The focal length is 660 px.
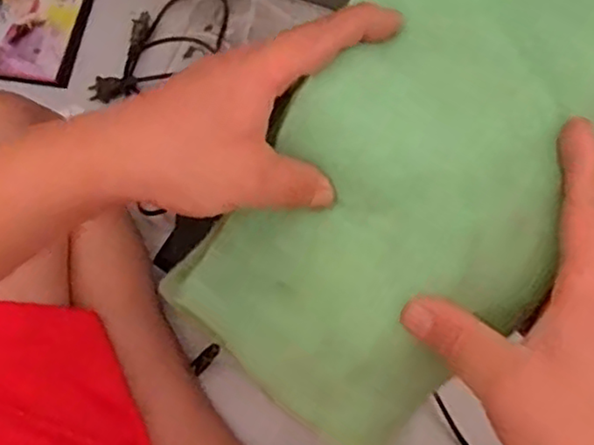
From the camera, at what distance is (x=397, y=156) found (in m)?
0.34

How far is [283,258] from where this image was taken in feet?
1.19

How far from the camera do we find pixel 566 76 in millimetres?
330

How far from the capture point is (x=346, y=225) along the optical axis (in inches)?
13.92

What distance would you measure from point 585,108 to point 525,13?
0.187ft

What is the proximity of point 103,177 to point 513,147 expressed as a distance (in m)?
0.20

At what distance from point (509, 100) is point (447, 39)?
45 millimetres

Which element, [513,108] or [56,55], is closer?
[513,108]

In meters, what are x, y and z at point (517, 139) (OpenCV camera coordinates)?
(0.107, -0.041, 0.328)

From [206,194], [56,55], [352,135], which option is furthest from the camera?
[56,55]

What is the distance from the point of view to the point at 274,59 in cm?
31.5

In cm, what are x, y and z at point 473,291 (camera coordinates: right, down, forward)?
(8.6, 3.3, 33.5)

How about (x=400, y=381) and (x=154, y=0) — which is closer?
(x=400, y=381)

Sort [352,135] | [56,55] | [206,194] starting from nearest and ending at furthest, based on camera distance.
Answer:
1. [206,194]
2. [352,135]
3. [56,55]

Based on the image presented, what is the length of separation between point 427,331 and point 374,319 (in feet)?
0.11

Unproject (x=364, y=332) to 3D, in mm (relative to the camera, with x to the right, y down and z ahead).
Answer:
(34, 57, 351)

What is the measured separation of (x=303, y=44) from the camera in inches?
12.58

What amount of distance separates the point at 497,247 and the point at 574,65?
0.10 metres

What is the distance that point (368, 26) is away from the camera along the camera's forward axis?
334 mm

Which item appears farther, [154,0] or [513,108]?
[154,0]

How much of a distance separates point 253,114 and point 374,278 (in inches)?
4.28

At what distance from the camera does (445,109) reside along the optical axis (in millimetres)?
335

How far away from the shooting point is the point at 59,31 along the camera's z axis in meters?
0.71
